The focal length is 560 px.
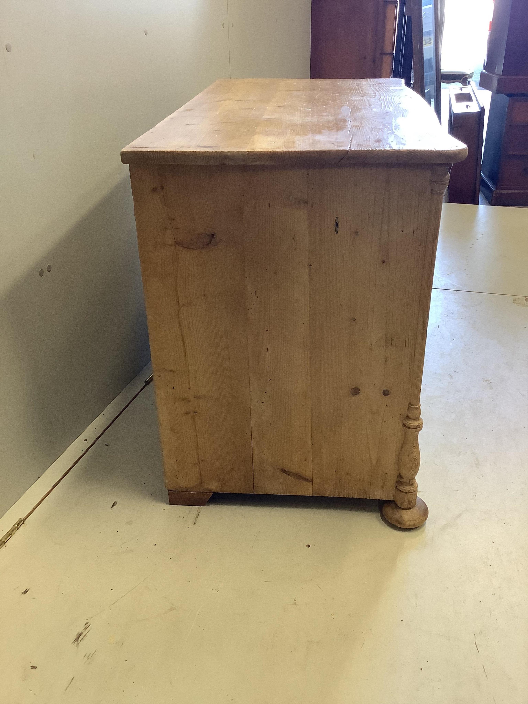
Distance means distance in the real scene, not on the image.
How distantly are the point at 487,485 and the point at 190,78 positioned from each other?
1533mm

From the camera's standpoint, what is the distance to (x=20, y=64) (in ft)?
3.56

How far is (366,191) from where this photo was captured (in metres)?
0.92

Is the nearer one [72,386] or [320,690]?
[320,690]

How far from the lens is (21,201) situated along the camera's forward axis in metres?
1.13

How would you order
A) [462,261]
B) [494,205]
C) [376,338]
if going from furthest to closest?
[494,205] > [462,261] > [376,338]

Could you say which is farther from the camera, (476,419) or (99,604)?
(476,419)

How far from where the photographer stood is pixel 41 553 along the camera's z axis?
1.11m

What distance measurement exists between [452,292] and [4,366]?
1.65 meters

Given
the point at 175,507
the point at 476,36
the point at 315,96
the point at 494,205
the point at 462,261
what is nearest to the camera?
the point at 175,507

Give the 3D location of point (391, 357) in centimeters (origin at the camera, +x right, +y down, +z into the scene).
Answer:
(24, 1, 104)

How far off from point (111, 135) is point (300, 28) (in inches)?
99.7

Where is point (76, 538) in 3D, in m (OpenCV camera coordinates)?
(-0.38, 0.38, 1.14)

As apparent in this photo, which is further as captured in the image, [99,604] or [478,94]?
[478,94]

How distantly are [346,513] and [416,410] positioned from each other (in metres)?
0.29

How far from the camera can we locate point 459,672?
34.7 inches

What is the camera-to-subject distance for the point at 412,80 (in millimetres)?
3873

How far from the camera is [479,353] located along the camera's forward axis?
1776mm

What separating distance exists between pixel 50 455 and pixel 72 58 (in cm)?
90

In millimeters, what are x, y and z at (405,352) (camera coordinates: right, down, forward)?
(262, 1, 1034)

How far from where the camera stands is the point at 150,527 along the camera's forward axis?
3.83 ft

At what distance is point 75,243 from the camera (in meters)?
1.32

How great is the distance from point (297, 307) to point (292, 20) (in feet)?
9.30
